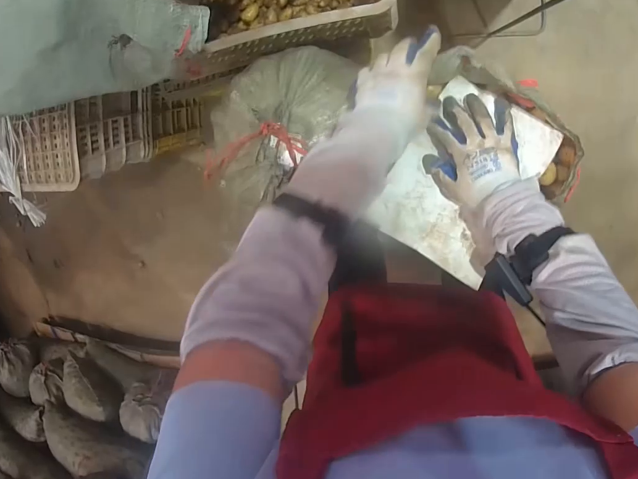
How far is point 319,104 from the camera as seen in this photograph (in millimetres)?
485

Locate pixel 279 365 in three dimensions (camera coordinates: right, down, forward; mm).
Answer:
(-32, 90, 267)

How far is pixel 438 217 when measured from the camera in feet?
1.58

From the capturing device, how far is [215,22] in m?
0.72

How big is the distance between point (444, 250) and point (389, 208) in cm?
8.9

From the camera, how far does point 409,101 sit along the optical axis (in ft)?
1.19

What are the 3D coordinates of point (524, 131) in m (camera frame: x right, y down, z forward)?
(0.264, -0.144, 0.430)

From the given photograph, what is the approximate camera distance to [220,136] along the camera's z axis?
0.52 m

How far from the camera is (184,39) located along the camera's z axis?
1.101 feet

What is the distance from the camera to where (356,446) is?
0.21 metres

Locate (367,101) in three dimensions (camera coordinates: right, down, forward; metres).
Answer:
(0.047, -0.147, 0.385)

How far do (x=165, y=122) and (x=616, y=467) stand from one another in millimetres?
1121

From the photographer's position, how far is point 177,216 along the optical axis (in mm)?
1327

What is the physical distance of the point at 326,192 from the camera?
1.106 ft
